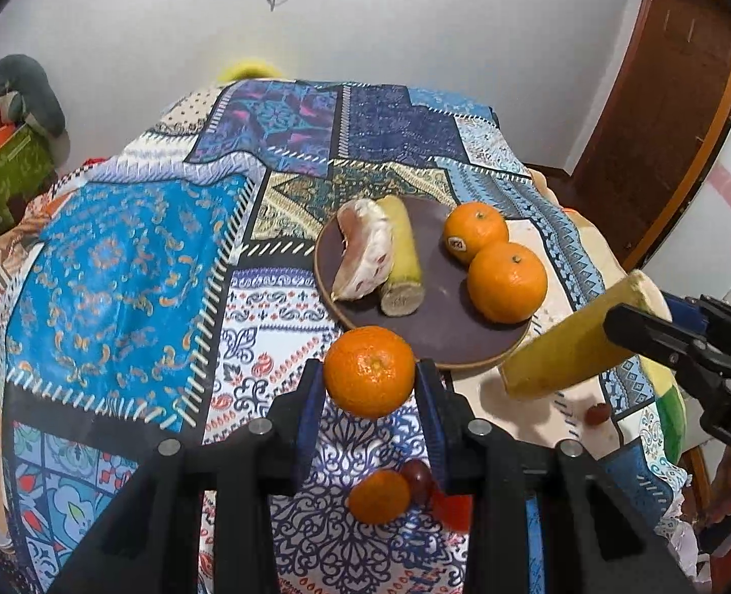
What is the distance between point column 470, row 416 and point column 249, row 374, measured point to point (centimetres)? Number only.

15.7

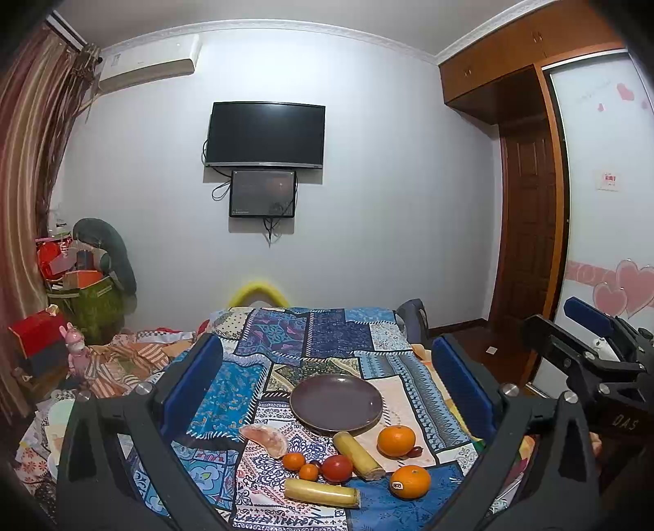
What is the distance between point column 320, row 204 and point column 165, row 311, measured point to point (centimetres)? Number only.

127.6

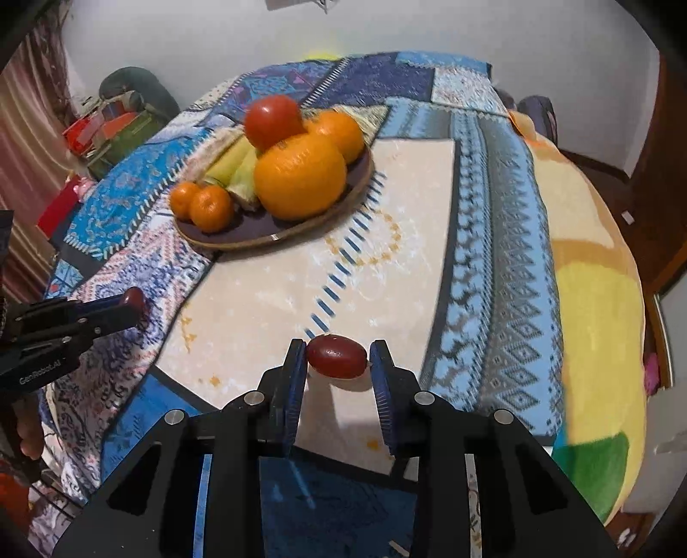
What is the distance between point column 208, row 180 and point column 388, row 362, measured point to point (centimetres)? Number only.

20.9

